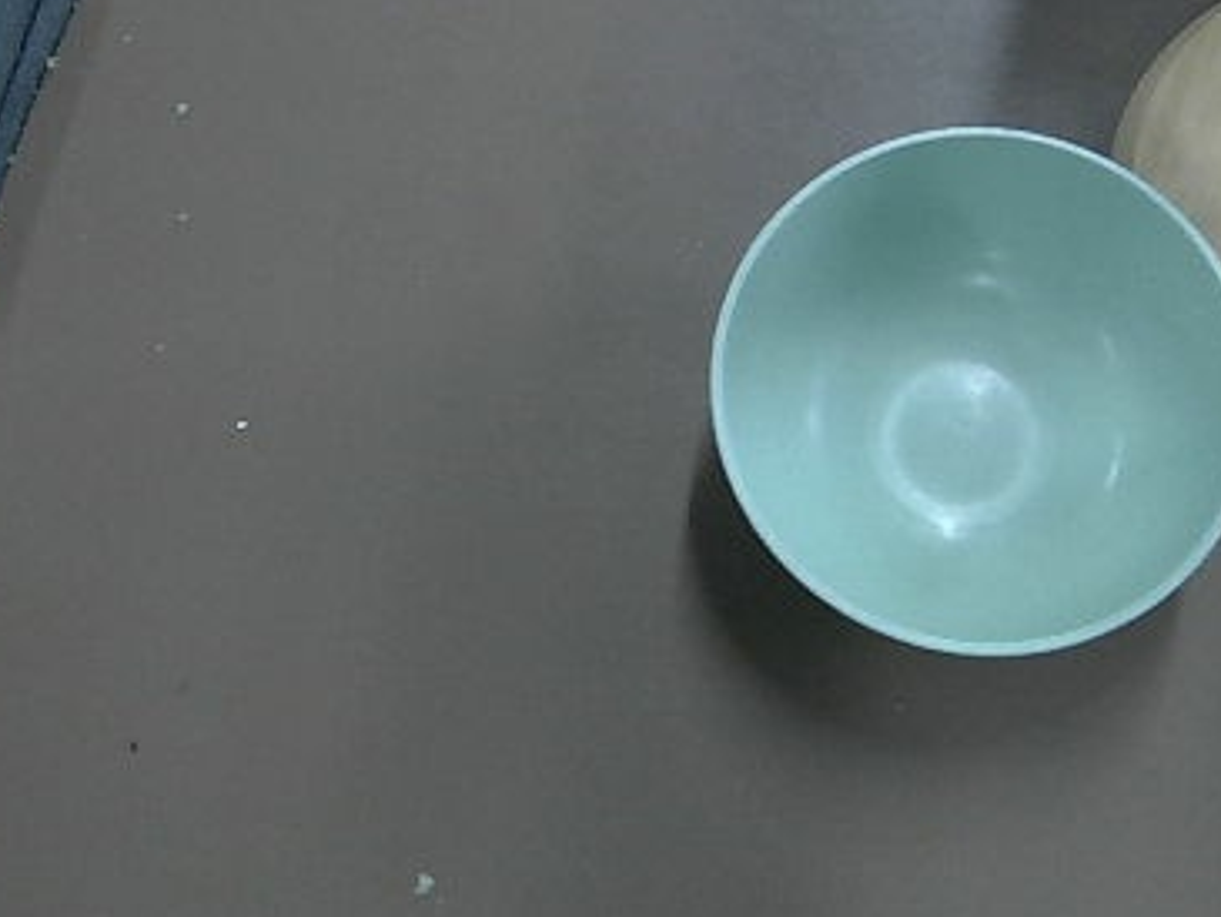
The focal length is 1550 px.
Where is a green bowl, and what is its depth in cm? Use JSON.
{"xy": [991, 379], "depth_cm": 42.9}
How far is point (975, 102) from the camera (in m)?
0.462
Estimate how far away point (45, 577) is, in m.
0.437
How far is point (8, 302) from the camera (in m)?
0.458
